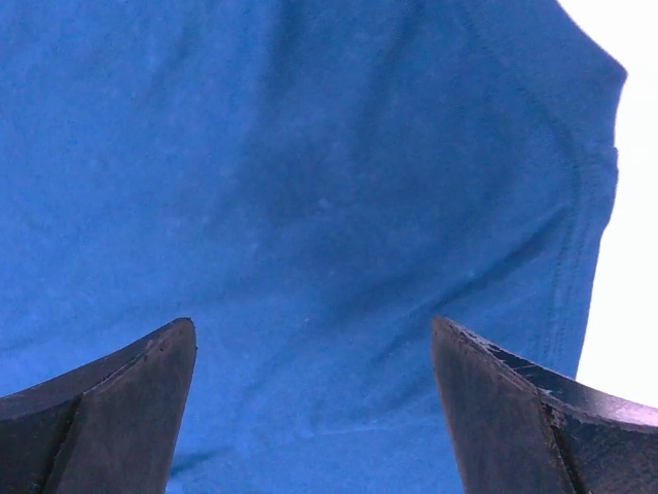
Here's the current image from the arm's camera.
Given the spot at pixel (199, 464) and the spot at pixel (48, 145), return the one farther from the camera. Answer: the spot at pixel (199, 464)
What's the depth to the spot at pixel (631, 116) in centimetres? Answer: 15.6 cm
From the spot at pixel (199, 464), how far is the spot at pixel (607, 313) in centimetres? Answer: 21.3 cm
